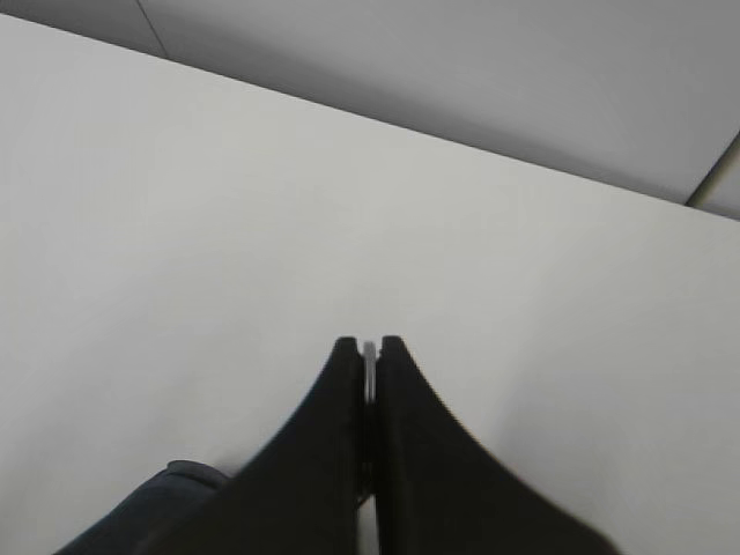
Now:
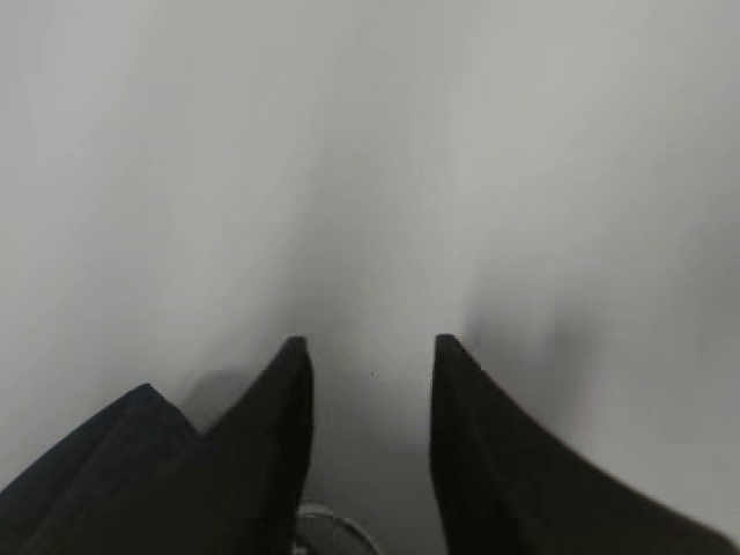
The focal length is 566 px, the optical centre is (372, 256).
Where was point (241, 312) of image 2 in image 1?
[268, 423]
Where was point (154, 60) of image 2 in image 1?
[238, 206]
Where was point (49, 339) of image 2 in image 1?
[73, 411]
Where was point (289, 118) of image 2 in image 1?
[342, 278]
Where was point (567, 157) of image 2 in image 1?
[546, 361]
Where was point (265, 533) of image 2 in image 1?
on the gripper
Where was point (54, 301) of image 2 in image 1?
[90, 377]
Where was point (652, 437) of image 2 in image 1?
out of view
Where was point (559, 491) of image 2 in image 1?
on the gripper
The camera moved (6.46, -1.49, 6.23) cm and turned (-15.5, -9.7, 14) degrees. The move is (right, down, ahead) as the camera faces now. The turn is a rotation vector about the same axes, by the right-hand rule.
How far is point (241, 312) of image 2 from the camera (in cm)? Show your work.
Match in image 1: (268, 423)
Lens distortion: small
Without the rotation = (268, 423) rotated by (15.5, 9.7, -14) degrees = (390, 273)
Shift in x = 390 − 241 = 149 px
Pixels from centre = 390 − 372 = 18 px
Depth = (focal length × move right − pixels from centre × move ahead) / shift = (566 × 6.46 − 18 × 6.23) / 149 = (3656.36 − 112.14) / 149 = 3544.22 / 149 = 23.8 cm
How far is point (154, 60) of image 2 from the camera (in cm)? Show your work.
Match in image 1: (238, 206)
Lens distortion: small
Without the rotation = (238, 206) rotated by (15.5, 9.7, -14) degrees = (304, 73)
Shift in x = 304 − 154 = 150 px
Pixels from centre = 304 − 372 = -68 px
Depth = (focal length × move right − pixels from centre × move ahead) / shift = (566 × 6.46 − (-68) × 6.23) / 150 = (3656.36 − (-423.64)) / 150 = 4080 / 150 = 27.2 cm
